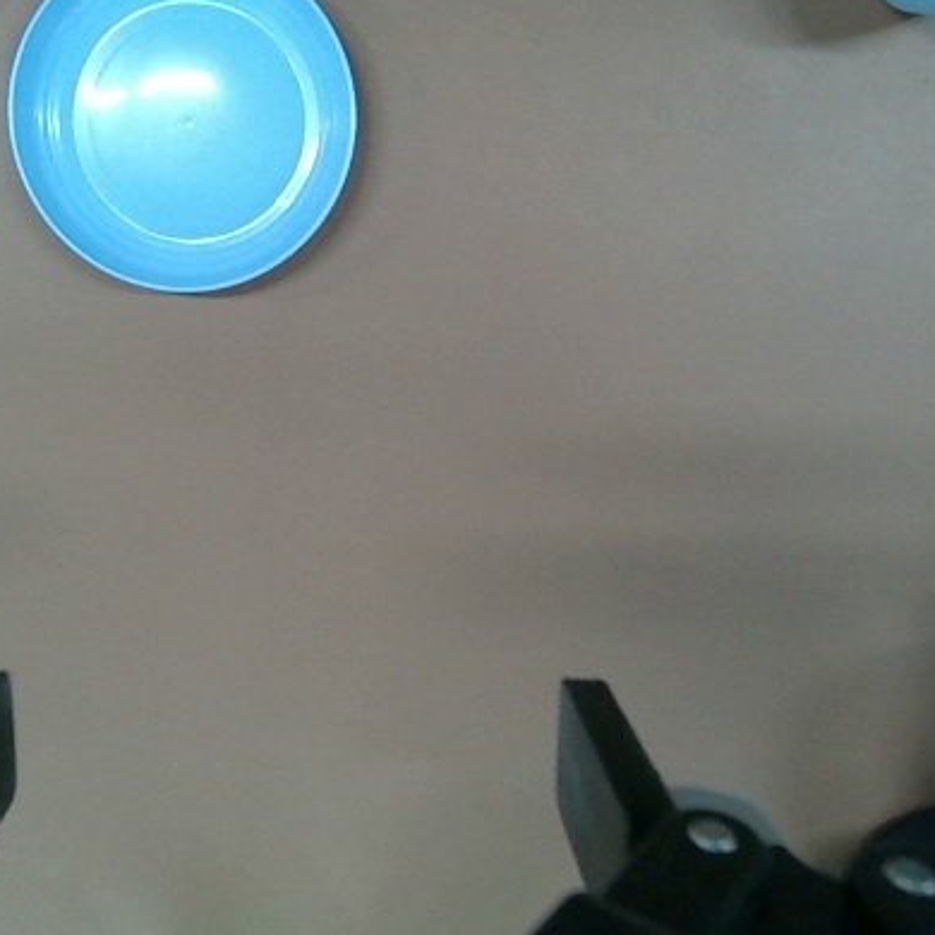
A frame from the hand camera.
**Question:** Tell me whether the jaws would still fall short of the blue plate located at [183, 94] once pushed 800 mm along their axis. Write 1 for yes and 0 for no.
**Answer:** 0

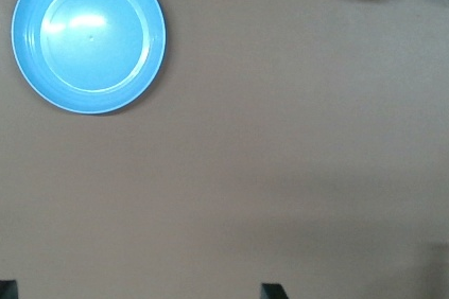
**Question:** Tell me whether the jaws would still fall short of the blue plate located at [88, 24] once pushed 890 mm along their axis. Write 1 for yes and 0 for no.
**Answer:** 0

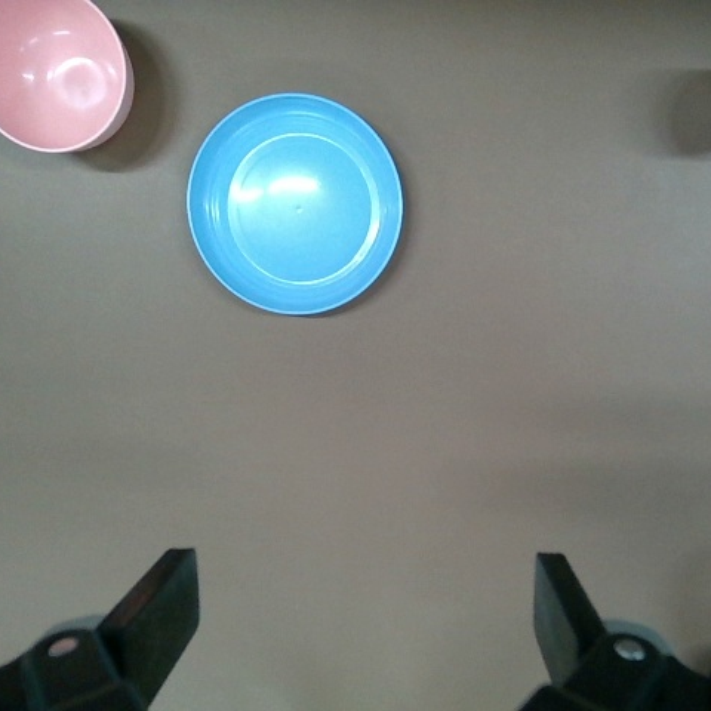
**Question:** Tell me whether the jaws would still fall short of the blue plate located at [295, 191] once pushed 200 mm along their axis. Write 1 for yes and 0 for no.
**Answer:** 1

